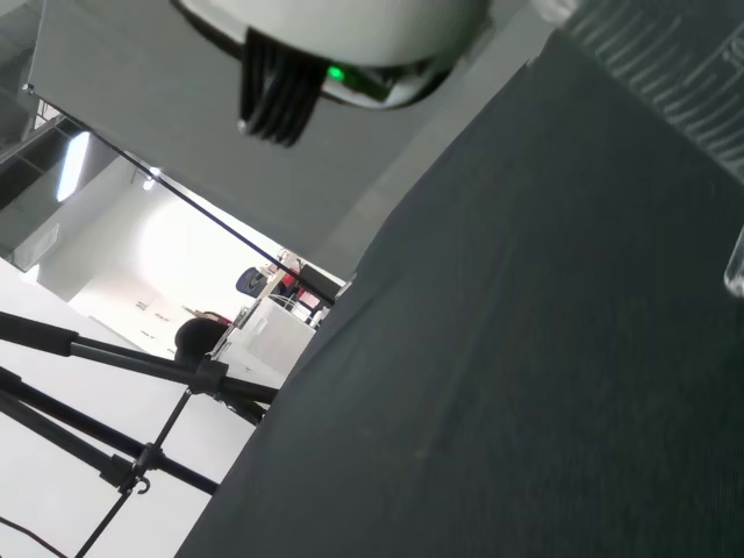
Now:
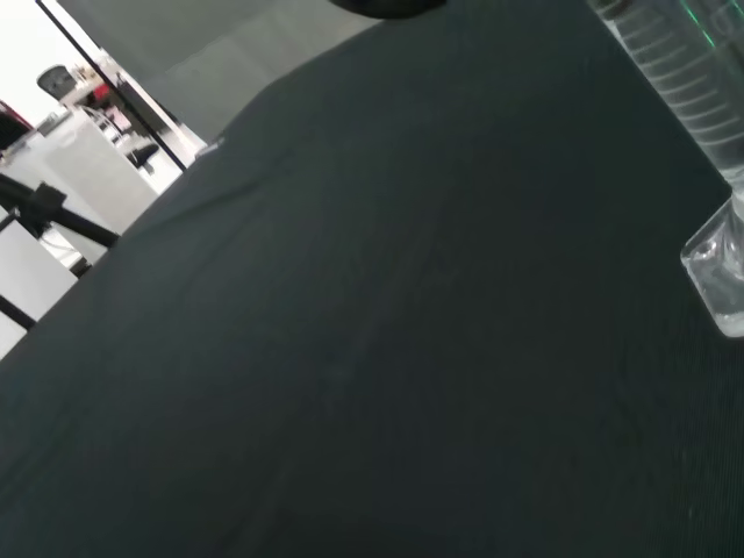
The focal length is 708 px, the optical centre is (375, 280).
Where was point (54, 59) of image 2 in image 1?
[246, 265]
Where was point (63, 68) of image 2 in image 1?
[254, 269]
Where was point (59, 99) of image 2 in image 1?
[256, 296]
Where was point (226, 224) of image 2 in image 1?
[353, 342]
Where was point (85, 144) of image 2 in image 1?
[275, 326]
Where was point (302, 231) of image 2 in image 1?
[408, 320]
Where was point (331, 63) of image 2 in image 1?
[437, 169]
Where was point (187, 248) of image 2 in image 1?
[325, 375]
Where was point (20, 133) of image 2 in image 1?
[223, 332]
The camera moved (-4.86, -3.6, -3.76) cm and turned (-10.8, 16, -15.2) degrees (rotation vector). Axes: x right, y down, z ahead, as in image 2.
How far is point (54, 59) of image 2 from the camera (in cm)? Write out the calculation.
In image 1: (246, 265)
Lens distortion: small
Corrected for the turn = (246, 265) rotated by (10.8, -16, 15.2) degrees = (49, 55)
Disparity in x = 49 - 54 = -5 px, too small to triangulate
Depth ≈ 543.2 cm
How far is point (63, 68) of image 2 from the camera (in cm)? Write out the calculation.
In image 1: (254, 269)
Lens distortion: small
Corrected for the turn = (254, 269) rotated by (10.8, -16, 15.2) degrees = (57, 63)
Disparity in x = 57 - 63 = -6 px, too small to triangulate
Depth ≈ 521.0 cm
